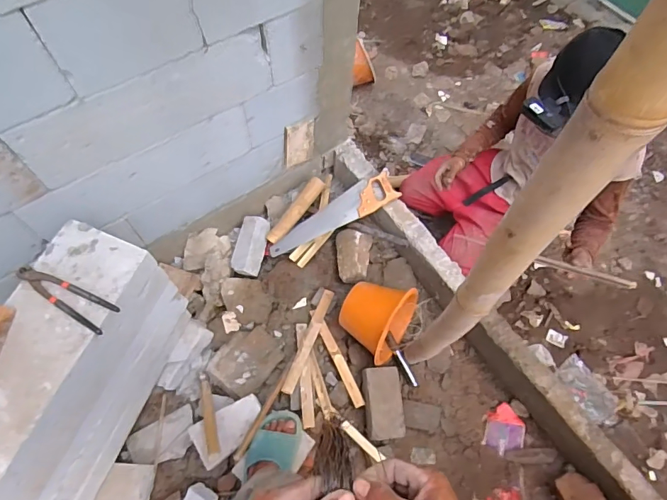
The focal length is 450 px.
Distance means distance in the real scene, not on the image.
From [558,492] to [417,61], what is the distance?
6.262 feet

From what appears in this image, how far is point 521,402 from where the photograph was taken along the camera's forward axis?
136.9 cm

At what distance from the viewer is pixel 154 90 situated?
98.9cm

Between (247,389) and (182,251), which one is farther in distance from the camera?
(182,251)

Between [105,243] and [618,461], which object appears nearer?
[105,243]

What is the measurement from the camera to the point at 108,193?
44.91 inches

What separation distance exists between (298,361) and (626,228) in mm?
1459

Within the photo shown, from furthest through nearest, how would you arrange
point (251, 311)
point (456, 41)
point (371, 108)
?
point (456, 41)
point (371, 108)
point (251, 311)

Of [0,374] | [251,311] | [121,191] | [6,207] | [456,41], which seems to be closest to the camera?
[0,374]

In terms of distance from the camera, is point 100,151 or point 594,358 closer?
point 100,151

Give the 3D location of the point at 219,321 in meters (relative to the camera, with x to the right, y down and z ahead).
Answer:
(-0.374, 0.234, 1.468)

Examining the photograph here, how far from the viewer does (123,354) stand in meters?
1.02

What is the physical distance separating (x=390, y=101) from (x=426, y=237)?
0.94m

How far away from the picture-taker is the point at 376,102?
210.2 centimetres

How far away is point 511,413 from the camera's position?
1334 mm

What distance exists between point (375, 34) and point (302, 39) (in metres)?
1.33

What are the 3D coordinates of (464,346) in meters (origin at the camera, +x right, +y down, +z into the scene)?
(0.420, 0.310, 1.435)

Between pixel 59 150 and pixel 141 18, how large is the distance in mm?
339

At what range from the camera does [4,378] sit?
0.83 meters

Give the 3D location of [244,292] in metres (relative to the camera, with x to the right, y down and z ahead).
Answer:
(-0.294, 0.140, 1.486)

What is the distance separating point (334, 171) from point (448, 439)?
0.99 metres

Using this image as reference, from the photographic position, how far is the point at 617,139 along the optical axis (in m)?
0.35

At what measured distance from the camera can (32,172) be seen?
959mm
